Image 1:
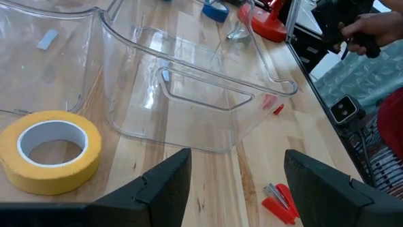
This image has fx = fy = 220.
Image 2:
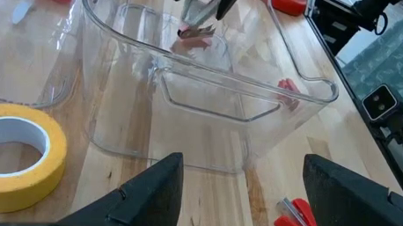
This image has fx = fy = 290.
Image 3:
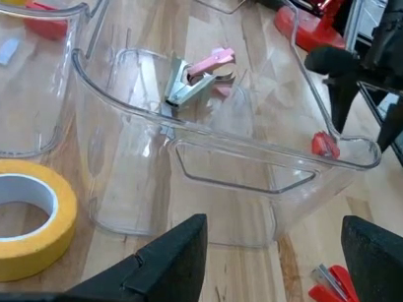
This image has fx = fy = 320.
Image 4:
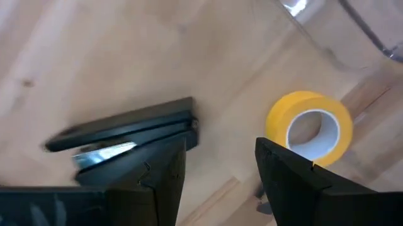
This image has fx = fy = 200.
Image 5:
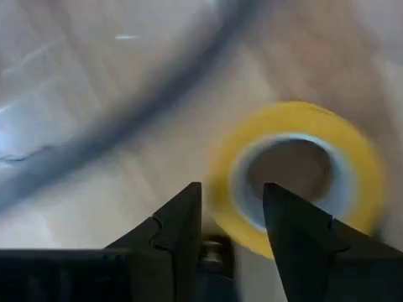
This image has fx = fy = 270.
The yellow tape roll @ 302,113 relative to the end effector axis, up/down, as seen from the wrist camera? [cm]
3.1 centimetres up
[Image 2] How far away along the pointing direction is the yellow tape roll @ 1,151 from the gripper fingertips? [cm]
approx. 7.1 centimetres
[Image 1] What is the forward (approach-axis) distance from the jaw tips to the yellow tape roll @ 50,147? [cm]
approx. 7.1 centimetres
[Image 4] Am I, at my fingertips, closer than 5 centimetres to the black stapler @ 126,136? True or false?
false
